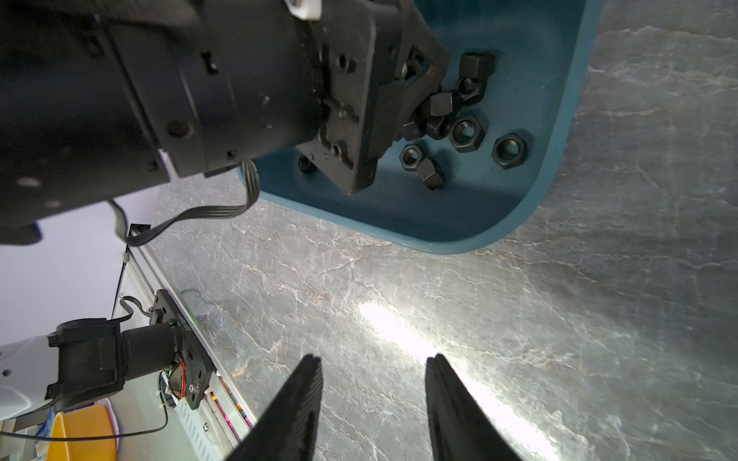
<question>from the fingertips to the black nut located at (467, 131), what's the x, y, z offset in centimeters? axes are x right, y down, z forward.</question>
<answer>(6.8, -11.2, 8.6)</answer>
